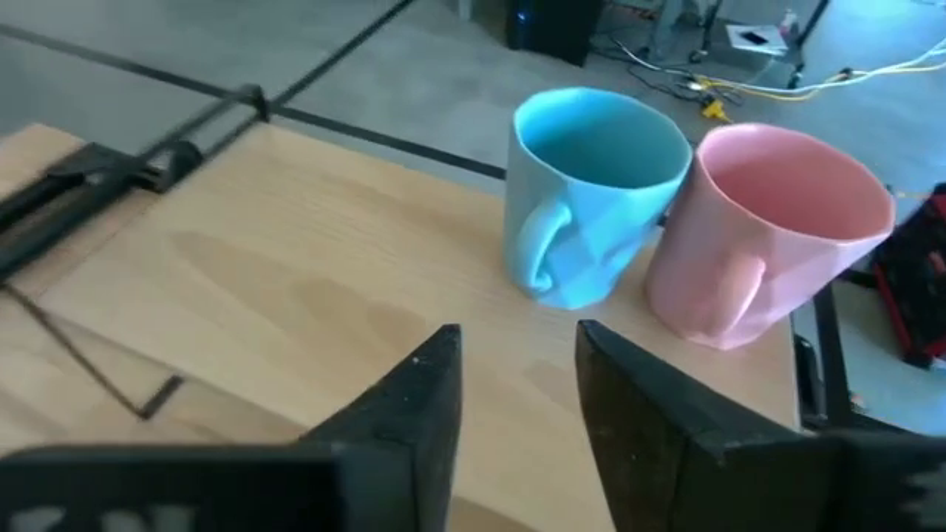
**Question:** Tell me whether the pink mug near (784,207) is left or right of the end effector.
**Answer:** The answer is right.

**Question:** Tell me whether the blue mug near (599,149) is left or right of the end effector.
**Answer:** The answer is right.

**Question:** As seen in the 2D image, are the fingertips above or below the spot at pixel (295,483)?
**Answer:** The fingertips appear above the spot at pixel (295,483) in the 2D image.

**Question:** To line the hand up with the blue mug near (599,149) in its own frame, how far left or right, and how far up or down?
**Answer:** Move 6.4 cm to the right and 2.2 cm up.

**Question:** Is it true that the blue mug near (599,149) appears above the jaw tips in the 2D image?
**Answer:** Yes.

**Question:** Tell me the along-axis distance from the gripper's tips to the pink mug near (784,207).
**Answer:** 15.6 cm along the approach axis.

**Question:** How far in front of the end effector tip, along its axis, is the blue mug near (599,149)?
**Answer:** 18.9 cm along the approach axis.

